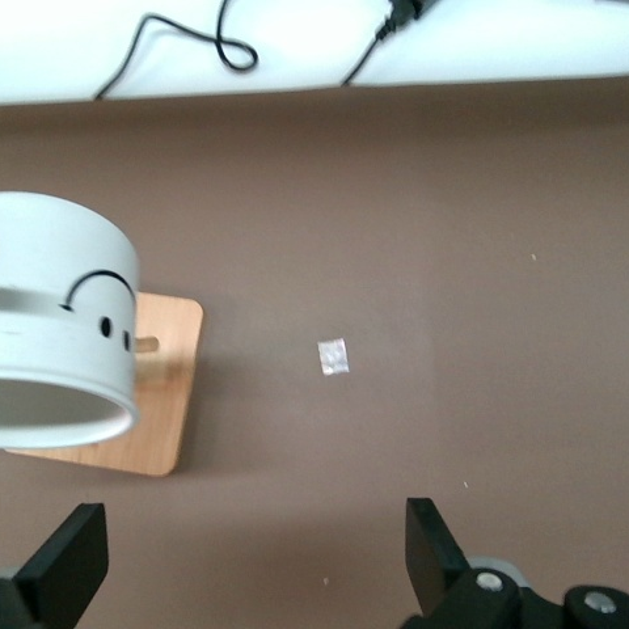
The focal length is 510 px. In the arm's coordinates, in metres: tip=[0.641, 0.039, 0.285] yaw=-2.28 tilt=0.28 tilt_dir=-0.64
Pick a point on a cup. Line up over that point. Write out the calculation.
Cup: at (12, 329)
Where the gripper would land: (288, 451)
Error right in the image ≈ -0.086 m
Error up in the image ≈ 0.062 m
Image right, in the arm's axes = (cos(yaw), sin(yaw)) = (cos(-2.28), sin(-2.28)) = (-0.651, -0.759)
Image up, in the arm's axes = (-sin(yaw), cos(yaw)) = (0.759, -0.651)
Move = error right × image right + error up × image up = -0.086 × (-0.651, -0.759) + 0.062 × (0.759, -0.651) = (0.103, 0.025) m
New position = tip + move = (0.641, 0.039) + (0.103, 0.025) = (0.744, 0.064) m
Length of the move = √(0.103² + 0.025²) = 0.106 m
Lined up to begin with (within 0.02 m)? 0.106 ≥ 0.02, so no
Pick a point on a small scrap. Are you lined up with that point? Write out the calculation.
Small scrap: at (332, 357)
Where the gripper would land: (288, 451)
Error right in the image ≈ 0.042 m
Error up in the image ≈ 0.083 m
Image right, in the arm's axes = (cos(yaw), sin(yaw)) = (cos(-2.28), sin(-2.28)) = (-0.651, -0.759)
Image up, in the arm's axes = (-sin(yaw), cos(yaw)) = (0.759, -0.651)
Move = error right × image right + error up × image up = 0.042 × (-0.651, -0.759) + 0.083 × (0.759, -0.651) = (0.036, -0.086) m
New position = tip + move = (0.641, 0.039) + (0.036, -0.086) = (0.677, -0.047) m
Length of the move = √(0.036² + (-0.086)²) = 0.093 m
Lined up (within 0.02 m)? 0.093 ≥ 0.02, so no
